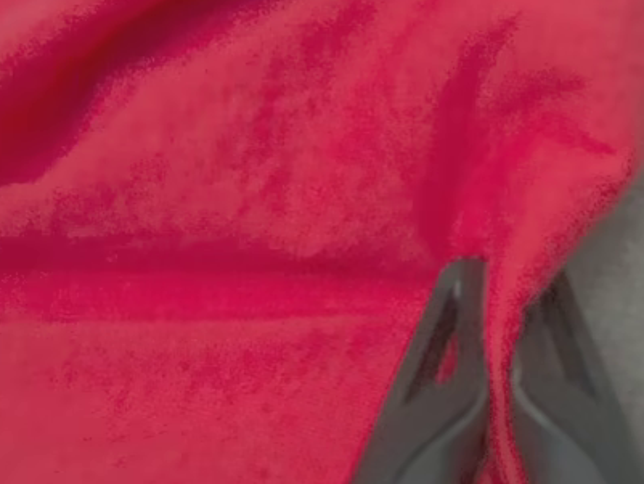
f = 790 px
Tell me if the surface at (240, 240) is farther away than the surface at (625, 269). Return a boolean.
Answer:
True
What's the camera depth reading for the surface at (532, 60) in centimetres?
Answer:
10.1
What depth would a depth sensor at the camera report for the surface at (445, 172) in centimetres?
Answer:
10.8
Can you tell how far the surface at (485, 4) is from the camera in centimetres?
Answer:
10.7
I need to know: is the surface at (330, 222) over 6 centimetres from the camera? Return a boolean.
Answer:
True
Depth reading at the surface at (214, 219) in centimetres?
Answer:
12.2
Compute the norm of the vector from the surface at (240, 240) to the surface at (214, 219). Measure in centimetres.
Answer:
0.5
